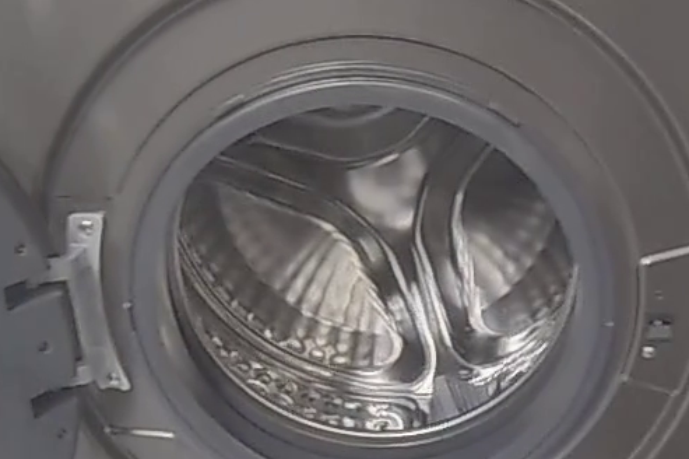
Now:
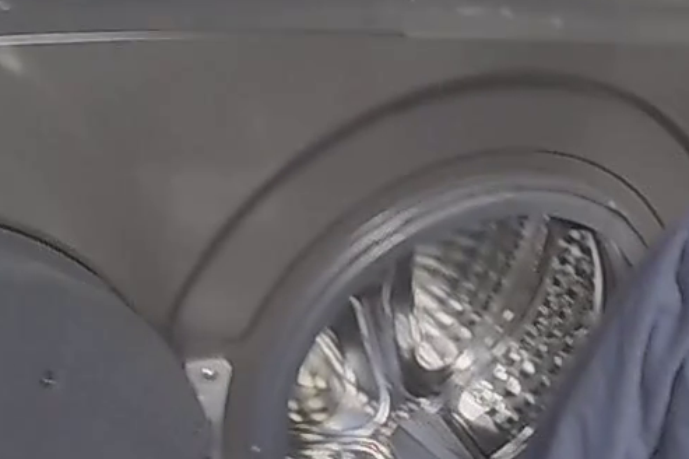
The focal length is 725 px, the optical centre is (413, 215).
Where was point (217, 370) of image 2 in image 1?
[92, 222]
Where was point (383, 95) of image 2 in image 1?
out of view
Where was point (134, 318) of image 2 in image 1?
out of view
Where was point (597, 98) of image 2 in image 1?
out of view
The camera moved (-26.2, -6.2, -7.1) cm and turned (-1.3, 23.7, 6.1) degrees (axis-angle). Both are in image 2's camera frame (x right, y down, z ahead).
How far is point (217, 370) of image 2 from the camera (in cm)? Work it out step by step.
Same point in image 1: (92, 222)
Lens distortion: too large to triangulate
Depth by eye ~ 39.7 cm
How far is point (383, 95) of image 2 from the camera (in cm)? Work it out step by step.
Same point in image 1: out of view, so can't triangulate
Depth by eye ~ 37.6 cm
